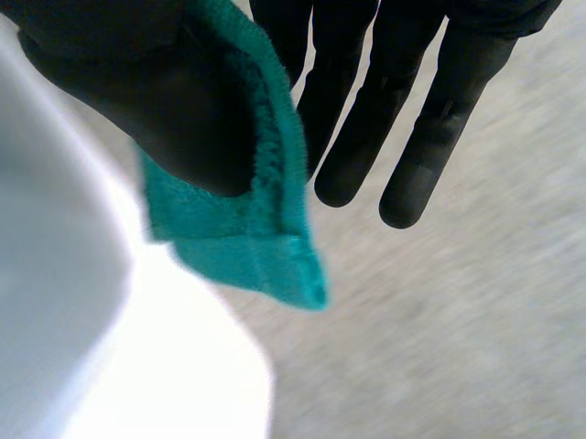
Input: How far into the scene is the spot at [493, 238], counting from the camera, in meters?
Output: 0.60 m
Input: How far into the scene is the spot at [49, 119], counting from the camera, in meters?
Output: 0.51 m
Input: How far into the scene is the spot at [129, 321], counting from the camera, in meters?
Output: 0.40 m
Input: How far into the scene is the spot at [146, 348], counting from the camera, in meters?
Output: 0.39 m
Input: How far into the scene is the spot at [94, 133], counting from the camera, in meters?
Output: 0.57 m
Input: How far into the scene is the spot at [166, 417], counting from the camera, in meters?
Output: 0.36 m
